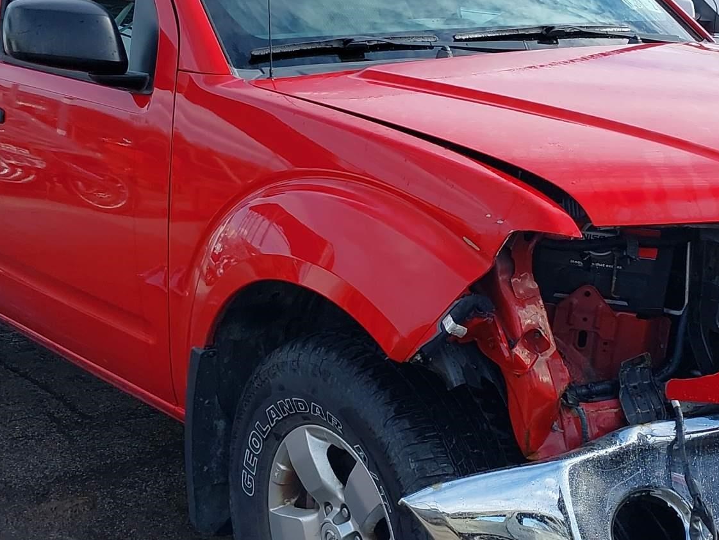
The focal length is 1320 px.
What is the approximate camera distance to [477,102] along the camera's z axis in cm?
293

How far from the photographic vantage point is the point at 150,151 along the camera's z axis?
338 cm

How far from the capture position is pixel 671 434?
2.38 meters

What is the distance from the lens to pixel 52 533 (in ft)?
13.4

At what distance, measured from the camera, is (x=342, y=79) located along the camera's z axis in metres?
3.20

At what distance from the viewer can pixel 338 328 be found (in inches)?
114

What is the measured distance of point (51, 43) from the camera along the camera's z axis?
3.31 meters

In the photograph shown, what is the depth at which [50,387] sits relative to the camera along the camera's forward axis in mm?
5440

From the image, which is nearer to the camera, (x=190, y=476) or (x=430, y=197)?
(x=430, y=197)

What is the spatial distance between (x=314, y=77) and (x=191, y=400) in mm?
844

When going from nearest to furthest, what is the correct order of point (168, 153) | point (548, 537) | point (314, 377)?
point (548, 537)
point (314, 377)
point (168, 153)

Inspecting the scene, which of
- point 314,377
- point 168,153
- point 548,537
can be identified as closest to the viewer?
point 548,537

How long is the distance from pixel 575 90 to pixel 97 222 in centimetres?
139

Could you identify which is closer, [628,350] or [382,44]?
[628,350]

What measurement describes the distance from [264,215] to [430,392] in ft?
1.91

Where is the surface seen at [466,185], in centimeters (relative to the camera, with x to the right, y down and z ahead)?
(20, -16, 247)

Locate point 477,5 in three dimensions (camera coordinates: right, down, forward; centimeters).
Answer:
(34, -76, 375)

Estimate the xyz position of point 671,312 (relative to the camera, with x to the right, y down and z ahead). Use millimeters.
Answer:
(621, 83, 2589)

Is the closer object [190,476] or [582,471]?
[582,471]

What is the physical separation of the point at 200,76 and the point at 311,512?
1.09 meters

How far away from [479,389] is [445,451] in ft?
0.53

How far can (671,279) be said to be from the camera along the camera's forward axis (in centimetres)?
260

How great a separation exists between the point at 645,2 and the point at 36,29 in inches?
78.4
